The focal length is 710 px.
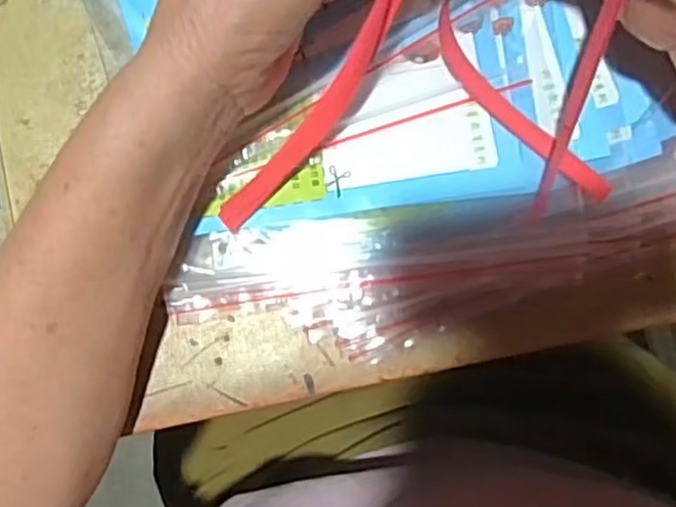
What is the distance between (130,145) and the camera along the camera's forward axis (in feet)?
0.764

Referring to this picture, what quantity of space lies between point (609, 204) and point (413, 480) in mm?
165

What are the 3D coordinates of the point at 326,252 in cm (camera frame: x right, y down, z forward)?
(-0.6, 0.0, 30.9)

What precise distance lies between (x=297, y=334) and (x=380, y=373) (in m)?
0.039

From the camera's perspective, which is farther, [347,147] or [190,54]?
[347,147]

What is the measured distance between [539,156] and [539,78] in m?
0.034

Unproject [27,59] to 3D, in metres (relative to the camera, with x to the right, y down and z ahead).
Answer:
(-0.146, -0.092, 0.312)

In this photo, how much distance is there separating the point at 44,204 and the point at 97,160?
2.6 cm

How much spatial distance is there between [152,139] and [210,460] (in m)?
0.315

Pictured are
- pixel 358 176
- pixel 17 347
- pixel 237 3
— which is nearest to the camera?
pixel 237 3

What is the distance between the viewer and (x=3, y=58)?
31.2cm

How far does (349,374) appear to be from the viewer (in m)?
0.316

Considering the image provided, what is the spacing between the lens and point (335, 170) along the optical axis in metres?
0.306

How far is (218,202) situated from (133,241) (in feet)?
0.189

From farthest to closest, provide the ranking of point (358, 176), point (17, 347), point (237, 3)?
1. point (358, 176)
2. point (17, 347)
3. point (237, 3)

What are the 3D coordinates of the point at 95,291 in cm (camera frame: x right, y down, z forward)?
(-8.8, 1.4, 24.9)

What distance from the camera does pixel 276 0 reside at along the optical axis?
0.223 meters

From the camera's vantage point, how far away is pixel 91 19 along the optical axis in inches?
12.27

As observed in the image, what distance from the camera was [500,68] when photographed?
31.1cm

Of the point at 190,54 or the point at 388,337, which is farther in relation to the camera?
the point at 388,337

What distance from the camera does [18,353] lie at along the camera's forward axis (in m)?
0.244

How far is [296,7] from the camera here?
228 millimetres
